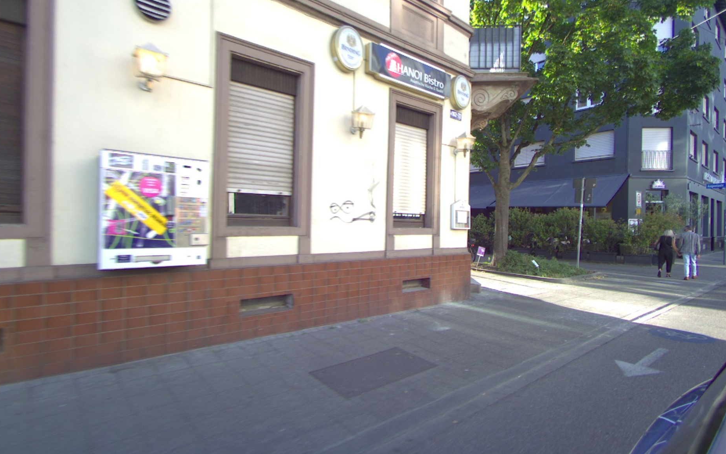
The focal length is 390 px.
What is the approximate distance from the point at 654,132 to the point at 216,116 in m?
22.8

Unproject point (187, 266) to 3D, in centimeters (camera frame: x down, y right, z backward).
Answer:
(41, -190, -416)

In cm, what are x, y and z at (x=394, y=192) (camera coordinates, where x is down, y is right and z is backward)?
(-53, 50, -627)

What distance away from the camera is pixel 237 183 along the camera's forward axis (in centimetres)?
474

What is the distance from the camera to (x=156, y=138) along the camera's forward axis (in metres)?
4.01

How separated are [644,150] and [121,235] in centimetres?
2334

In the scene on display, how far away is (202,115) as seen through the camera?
4312 mm

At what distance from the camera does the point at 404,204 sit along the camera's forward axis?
6.62m

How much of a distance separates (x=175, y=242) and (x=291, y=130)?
85.5 inches

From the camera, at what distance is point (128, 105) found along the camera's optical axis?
3.84 metres

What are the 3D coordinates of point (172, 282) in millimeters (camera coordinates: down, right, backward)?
(554, -1987, -4023)

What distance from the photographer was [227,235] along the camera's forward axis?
4.55m

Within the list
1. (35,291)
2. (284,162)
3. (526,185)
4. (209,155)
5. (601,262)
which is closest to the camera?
(35,291)

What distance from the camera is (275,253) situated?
193 inches

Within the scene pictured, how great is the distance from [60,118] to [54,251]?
3.81 feet

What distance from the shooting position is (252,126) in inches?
190

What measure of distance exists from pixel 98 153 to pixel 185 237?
102 centimetres

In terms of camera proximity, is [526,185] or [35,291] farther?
[526,185]

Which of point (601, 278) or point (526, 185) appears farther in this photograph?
point (526, 185)

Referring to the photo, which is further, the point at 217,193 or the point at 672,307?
the point at 672,307

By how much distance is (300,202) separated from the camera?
203 inches

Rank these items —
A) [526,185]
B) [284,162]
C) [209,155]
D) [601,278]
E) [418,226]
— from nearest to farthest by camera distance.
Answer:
[209,155] → [284,162] → [418,226] → [601,278] → [526,185]

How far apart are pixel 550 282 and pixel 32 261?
10045mm
